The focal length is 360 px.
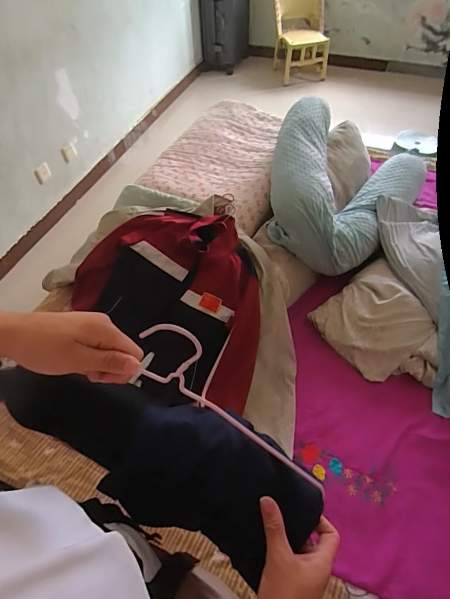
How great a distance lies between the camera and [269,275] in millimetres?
1135

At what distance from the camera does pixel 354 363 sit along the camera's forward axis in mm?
1102

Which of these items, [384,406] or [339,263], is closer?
[384,406]

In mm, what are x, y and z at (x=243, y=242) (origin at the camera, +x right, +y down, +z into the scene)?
(59, -183, 1160)

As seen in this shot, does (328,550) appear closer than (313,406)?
Yes

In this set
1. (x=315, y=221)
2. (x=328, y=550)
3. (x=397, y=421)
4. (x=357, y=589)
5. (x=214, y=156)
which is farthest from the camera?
(x=214, y=156)

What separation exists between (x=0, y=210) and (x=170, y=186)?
3.400 feet

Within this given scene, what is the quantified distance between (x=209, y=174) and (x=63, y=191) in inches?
46.40

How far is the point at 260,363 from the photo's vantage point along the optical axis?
1153 millimetres

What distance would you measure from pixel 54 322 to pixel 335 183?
1259mm

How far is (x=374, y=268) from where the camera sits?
1.217 m

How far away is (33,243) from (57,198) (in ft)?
1.018

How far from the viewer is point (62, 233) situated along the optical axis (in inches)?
86.06

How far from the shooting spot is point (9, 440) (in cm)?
100.7

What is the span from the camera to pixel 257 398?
1.086m

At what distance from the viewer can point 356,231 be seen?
3.886 ft

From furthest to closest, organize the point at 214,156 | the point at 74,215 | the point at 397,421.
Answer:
the point at 74,215
the point at 214,156
the point at 397,421

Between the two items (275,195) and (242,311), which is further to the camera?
(275,195)

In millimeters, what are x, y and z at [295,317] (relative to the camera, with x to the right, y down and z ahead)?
(237, 60, 1223)

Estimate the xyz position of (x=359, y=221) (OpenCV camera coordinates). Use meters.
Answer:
(0.456, -0.262, 1.224)

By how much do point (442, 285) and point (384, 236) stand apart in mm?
239

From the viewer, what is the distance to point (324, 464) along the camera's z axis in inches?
37.49

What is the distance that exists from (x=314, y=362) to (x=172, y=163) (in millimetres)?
1019
